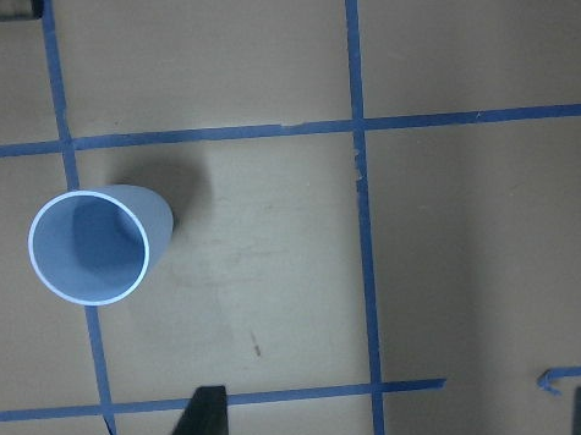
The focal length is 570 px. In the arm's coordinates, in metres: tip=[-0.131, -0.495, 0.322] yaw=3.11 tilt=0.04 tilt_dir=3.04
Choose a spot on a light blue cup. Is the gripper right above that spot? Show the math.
Light blue cup: at (97, 238)
Going straight down, the gripper lands at: (352, 220)
Gap right in the image ≈ -0.207 m
Gap up in the image ≈ -0.006 m
Image right, in the arm's axes = (cos(yaw), sin(yaw)) = (cos(3.11), sin(3.11)) = (-1.000, 0.032)
Image up, in the arm's axes = (-sin(yaw), cos(yaw)) = (-0.032, -1.000)
Move = gap right × image right + gap up × image up = -0.207 × (-1.000, 0.032) + (-0.006) × (-0.032, -1.000) = (0.207, -0.001) m
Goal = tip + move = (-0.131, -0.495) + (0.207, -0.001) = (0.076, -0.496) m
Length of the move = √(0.207² + (-0.001)²) = 0.207 m
Lined up (within 0.02 m)? 0.207 ≥ 0.02, so no
